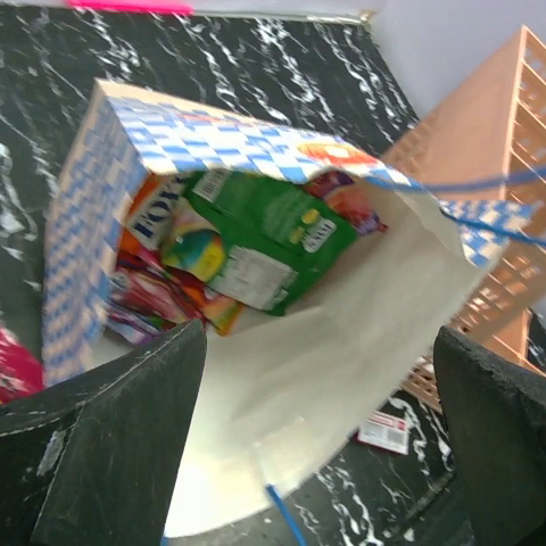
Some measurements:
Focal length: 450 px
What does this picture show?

A robot's view of an open bag with a blue and white checked pattern, with colourful snack or sweet packets inside, lying on a dark marbled surface beside an orange-brown slatted basket.

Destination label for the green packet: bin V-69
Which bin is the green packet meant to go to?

The green packet should go to bin V-69.

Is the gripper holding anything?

No, its jaws are open and nothing is gripped between them.

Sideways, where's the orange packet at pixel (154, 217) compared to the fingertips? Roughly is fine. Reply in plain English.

About 154 mm to the left, I think.

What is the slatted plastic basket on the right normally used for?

Holding or storing things

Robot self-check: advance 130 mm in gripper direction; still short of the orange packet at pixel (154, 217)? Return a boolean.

true

